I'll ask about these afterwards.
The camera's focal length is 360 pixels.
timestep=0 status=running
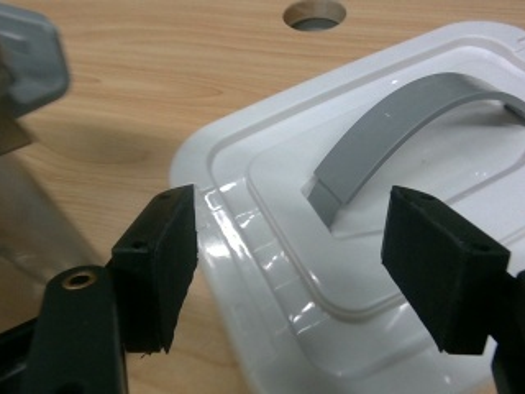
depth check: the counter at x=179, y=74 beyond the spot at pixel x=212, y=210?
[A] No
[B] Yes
B

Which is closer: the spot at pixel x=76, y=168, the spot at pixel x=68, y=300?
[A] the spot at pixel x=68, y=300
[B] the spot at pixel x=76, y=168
A

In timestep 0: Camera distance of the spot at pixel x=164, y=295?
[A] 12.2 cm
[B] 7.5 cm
B

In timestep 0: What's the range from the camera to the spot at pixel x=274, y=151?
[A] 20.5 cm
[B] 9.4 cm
A

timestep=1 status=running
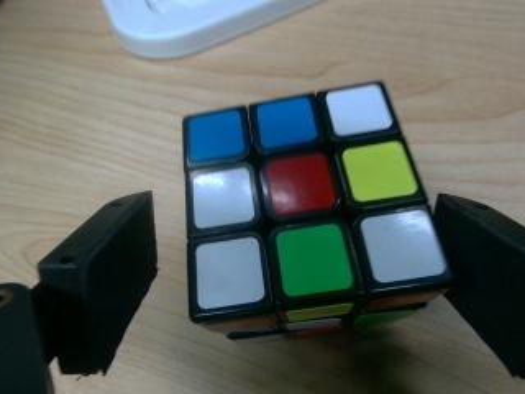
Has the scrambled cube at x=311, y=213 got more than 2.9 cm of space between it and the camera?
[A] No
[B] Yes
B

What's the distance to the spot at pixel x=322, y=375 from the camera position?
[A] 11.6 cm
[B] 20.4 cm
A

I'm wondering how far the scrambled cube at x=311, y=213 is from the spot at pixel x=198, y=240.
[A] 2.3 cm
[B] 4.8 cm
A

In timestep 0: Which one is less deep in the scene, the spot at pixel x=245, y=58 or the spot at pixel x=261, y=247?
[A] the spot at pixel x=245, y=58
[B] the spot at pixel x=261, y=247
B

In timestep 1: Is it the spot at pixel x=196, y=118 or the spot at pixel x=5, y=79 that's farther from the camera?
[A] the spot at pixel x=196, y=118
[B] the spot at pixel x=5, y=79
B

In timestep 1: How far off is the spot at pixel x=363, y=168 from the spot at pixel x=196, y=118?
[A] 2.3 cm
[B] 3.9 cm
B

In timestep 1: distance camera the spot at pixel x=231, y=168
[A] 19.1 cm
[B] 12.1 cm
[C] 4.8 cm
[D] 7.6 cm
D

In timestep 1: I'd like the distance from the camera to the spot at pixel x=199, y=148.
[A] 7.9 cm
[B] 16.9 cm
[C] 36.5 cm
A

